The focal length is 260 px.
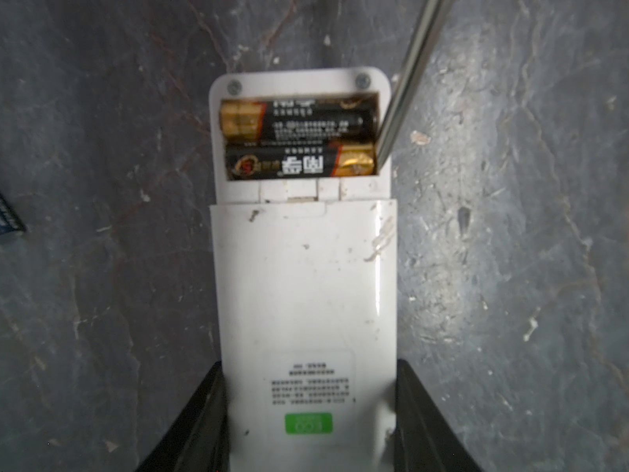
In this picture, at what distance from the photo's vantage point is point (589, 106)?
3.31 inches

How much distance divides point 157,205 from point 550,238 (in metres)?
0.137

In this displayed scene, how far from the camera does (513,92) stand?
8.4cm

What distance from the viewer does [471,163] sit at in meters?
0.088

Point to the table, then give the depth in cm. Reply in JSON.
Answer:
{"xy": [92, 327], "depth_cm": 10.2}

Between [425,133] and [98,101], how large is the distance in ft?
0.366

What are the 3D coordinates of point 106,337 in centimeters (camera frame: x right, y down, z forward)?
(-8.1, 3.7, 10.2)

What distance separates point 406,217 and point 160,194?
0.087 meters

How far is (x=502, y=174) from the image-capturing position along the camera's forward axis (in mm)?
88

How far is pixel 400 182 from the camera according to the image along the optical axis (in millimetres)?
90

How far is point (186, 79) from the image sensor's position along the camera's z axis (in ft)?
0.283

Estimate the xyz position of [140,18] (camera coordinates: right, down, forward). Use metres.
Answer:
(-0.057, -0.067, 0.084)

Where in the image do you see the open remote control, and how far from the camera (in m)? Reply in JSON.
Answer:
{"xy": [304, 277], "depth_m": 0.078}

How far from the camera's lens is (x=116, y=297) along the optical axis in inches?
3.91

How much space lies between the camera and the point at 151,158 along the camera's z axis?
91mm

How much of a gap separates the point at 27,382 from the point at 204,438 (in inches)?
3.76

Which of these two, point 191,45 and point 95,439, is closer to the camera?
point 191,45
